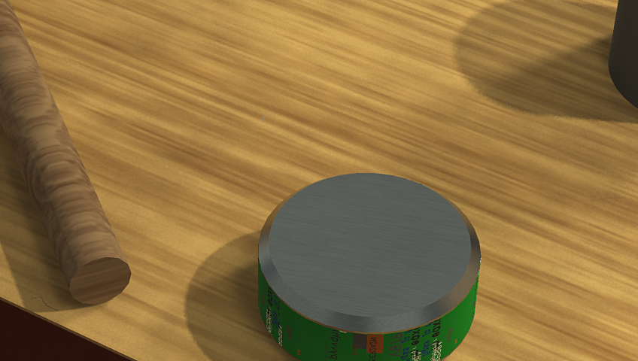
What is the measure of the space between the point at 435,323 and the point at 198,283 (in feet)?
0.34

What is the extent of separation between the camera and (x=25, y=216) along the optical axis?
750 mm

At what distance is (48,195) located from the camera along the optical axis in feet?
2.38

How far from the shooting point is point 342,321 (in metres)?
0.67

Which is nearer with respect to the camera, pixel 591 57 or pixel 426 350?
pixel 426 350

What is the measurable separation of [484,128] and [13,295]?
0.714ft

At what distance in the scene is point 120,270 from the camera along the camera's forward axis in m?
0.71

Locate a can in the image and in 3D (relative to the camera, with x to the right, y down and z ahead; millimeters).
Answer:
(368, 271), at (18, 34, 682)

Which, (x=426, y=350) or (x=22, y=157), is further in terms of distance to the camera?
(x=22, y=157)

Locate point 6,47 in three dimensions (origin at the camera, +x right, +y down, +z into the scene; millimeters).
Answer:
(-135, -58, 789)

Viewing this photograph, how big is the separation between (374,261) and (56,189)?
134mm

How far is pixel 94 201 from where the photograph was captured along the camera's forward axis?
28.55 inches

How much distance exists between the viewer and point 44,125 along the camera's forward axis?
752mm

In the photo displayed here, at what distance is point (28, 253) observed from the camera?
0.73m

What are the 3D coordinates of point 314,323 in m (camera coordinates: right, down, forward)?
(-0.002, 0.053, 0.670)

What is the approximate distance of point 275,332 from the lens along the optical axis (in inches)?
27.30

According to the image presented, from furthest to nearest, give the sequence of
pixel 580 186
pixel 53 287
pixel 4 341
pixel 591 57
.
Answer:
pixel 4 341, pixel 591 57, pixel 580 186, pixel 53 287

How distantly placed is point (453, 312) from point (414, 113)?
5.78 inches
